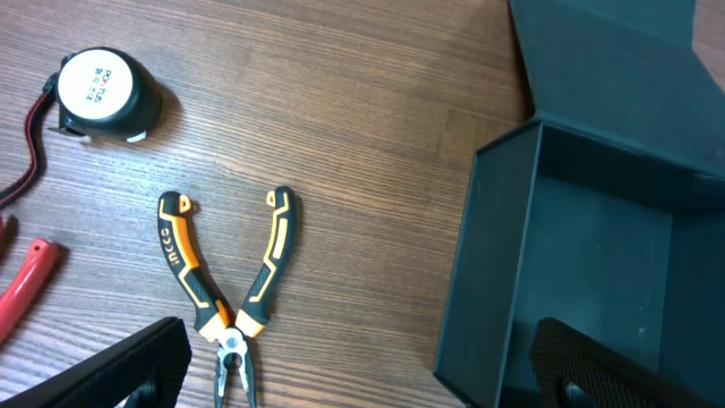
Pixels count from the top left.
In the horizontal range covered by the orange-and-black pliers located at (215, 326) and the red pliers located at (43, 251), is the red pliers located at (43, 251) at the right or left end? Answer in JSON.
Answer:
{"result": "left"}
To set a block down between the orange-and-black pliers located at (215, 326) and the red pliers located at (43, 251) in the image, which side of the orange-and-black pliers located at (215, 326) should it go on, right or left? Answer in JSON.
Answer:
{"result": "left"}
Cropping in from just one edge, from which edge, bottom or top, would the orange-and-black pliers located at (215, 326) survive longer than the red pliers located at (43, 251)? Answer in JSON.
Answer:
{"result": "top"}
